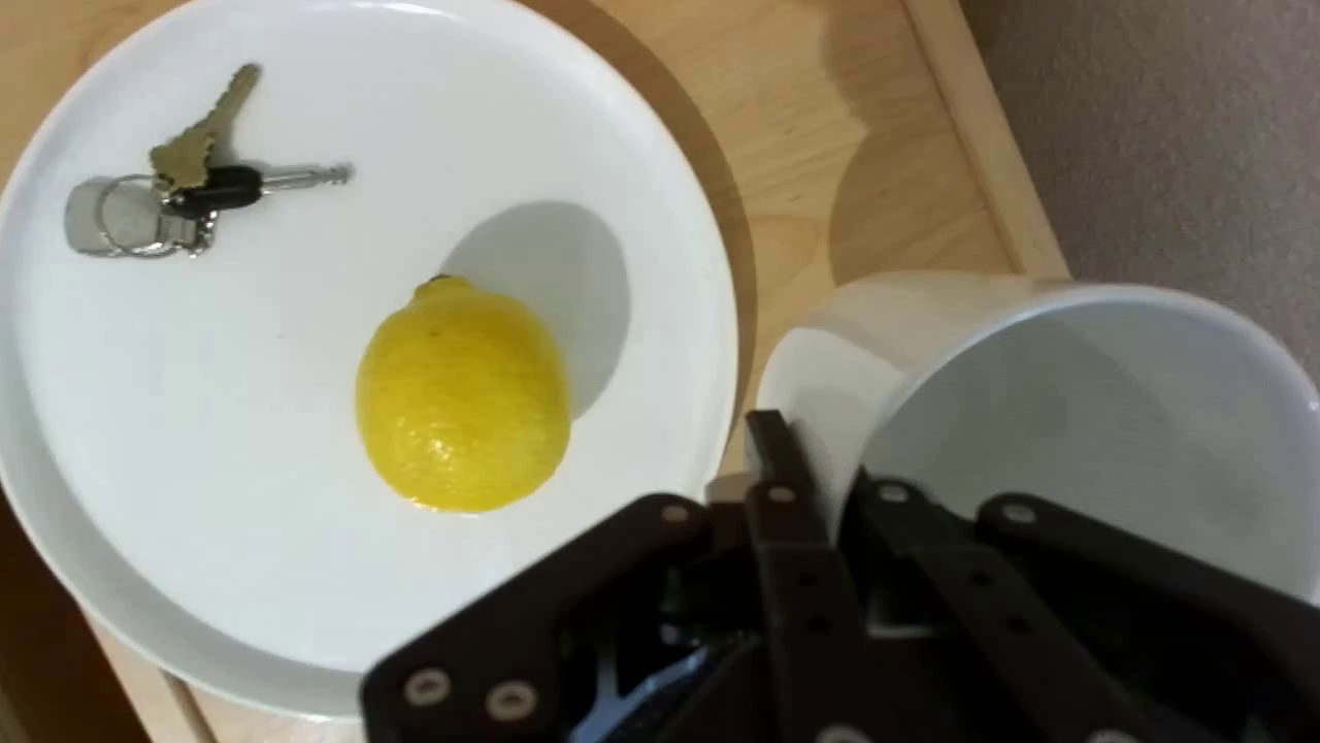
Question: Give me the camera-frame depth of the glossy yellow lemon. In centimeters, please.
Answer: about 21.8 cm

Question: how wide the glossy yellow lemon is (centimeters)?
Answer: about 6.7 cm

